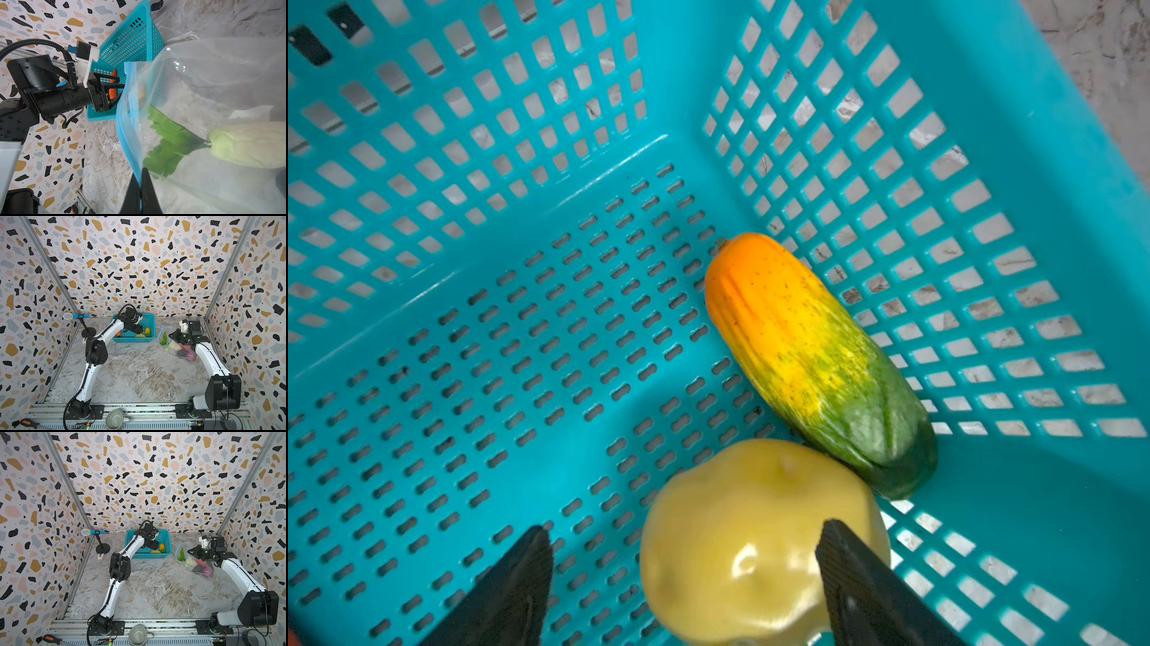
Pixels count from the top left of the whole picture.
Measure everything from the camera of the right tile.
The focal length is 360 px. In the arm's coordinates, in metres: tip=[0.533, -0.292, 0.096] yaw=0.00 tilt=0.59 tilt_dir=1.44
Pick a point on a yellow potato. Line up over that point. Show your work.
Yellow potato: at (745, 537)
Where the gripper would land: (670, 501)
Offset right in the image ≈ 0.023 m
Offset up in the image ≈ -0.007 m
Image right, in the arm's axes = (cos(yaw), sin(yaw)) = (cos(0.00), sin(0.00)) = (1.000, 0.000)
Image up, in the arm's axes = (-sin(yaw), cos(yaw)) = (0.000, 1.000)
Move = offset right × image right + offset up × image up = 0.023 × (1.000, 0.000) + (-0.007) × (0.000, 1.000) = (0.023, -0.007) m
New position = tip + move = (0.533, -0.292) + (0.023, -0.007) = (0.556, -0.299) m
Length of the move = √(0.023² + (-0.007)²) = 0.024 m
Lined up before the move (within 0.02 m)? 0.024 ≥ 0.02, so no
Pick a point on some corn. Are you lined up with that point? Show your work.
Corn: at (805, 346)
Where the gripper would land: (670, 501)
Offset right in the image ≈ 0.049 m
Offset up in the image ≈ 0.053 m
Image right, in the arm's axes = (cos(yaw), sin(yaw)) = (cos(0.00), sin(0.00)) = (1.000, 0.000)
Image up, in the arm's axes = (-sin(yaw), cos(yaw)) = (0.000, 1.000)
Move = offset right × image right + offset up × image up = 0.049 × (1.000, 0.000) + 0.053 × (0.000, 1.000) = (0.049, 0.053) m
New position = tip + move = (0.533, -0.292) + (0.049, 0.053) = (0.582, -0.239) m
Length of the move = √(0.049² + 0.053²) = 0.072 m
Lined up (within 0.02 m)? 0.072 ≥ 0.02, so no
